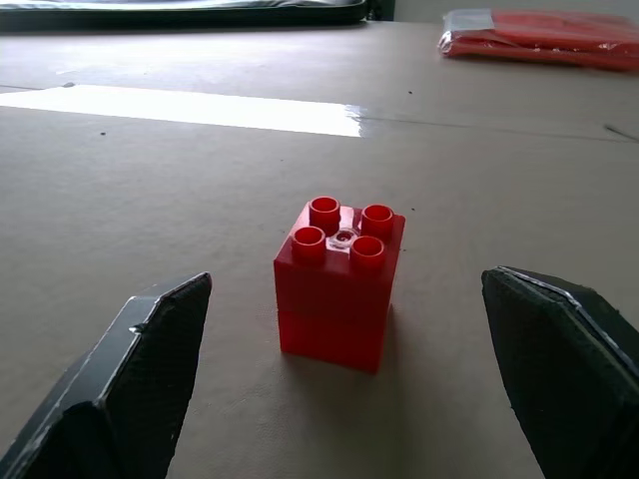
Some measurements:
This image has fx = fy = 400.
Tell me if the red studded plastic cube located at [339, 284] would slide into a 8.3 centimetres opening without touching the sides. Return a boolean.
True

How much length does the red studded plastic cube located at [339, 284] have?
The overall length of the red studded plastic cube located at [339, 284] works out to 5.1 centimetres.

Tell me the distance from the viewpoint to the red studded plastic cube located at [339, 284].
The red studded plastic cube located at [339, 284] lies at roughly 11.3 centimetres from the camera.

